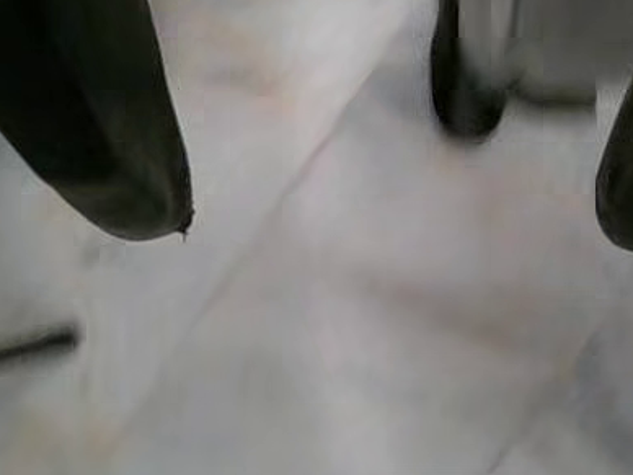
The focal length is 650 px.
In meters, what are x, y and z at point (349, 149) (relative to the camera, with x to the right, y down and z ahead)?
(0.033, -0.083, 0.622)

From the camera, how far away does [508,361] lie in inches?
24.09

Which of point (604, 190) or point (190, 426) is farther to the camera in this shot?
point (190, 426)

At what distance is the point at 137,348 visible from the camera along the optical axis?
645 millimetres

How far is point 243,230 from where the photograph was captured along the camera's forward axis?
2.078 feet

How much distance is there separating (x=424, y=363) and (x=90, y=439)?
0.336m

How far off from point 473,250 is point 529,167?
96 millimetres

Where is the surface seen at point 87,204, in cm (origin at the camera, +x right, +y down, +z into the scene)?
(-3.0, -0.4, 9.0)

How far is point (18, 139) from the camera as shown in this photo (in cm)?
7.9

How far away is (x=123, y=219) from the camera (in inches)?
3.79

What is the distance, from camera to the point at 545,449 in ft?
1.992

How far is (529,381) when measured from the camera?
24.03 inches

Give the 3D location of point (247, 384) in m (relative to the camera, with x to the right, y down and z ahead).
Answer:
(-0.067, 0.142, 0.631)

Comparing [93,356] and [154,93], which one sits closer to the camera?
[154,93]

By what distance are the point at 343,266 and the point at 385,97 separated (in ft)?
0.541

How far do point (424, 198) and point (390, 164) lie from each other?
0.046 meters

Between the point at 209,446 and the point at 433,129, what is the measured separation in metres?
0.374

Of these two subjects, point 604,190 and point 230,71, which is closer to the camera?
point 604,190

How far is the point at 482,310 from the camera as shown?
61.4cm

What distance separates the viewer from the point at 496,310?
2.012 feet

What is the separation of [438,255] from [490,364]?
0.389ft
